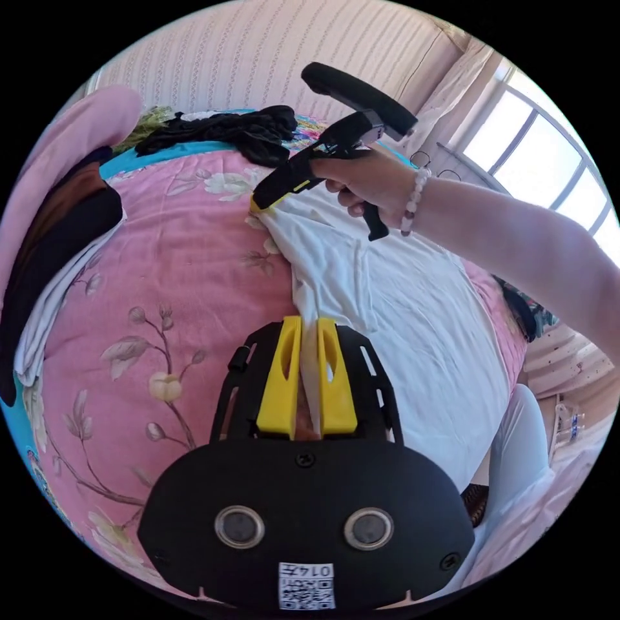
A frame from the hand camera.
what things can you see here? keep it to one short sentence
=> a bed with a floral cover, white fabric, piles of clothes, two black grippers, a person's arm with a bracelet, and a window.
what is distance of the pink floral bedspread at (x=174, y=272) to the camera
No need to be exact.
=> 6 inches.
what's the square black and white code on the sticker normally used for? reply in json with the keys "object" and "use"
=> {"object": "qr code", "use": "being scanned to identify something or look up information"}
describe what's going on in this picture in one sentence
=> someone is using hand-held grippers to handle a white piece of fabric on a bed with a pink floral cover, with other clothes piled around the edges.
